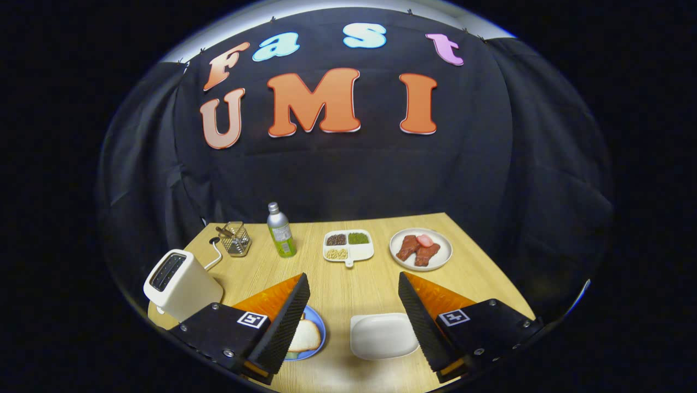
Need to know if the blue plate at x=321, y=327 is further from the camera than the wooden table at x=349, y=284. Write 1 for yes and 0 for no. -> 0
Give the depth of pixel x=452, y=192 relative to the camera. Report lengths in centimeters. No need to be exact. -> The estimated depth of pixel x=452, y=192 from the camera is 74 cm.
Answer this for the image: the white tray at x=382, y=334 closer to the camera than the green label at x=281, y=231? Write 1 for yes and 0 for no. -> 1
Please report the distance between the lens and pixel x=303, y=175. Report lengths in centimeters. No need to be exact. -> Measured from the camera, pixel x=303, y=175 is 73 cm away.
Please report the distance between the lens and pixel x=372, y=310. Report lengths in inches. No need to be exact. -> The camera is separated from pixel x=372, y=310 by 13 in.
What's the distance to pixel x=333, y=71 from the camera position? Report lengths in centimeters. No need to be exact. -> From the viewpoint of this photo, pixel x=333, y=71 is 52 cm away.
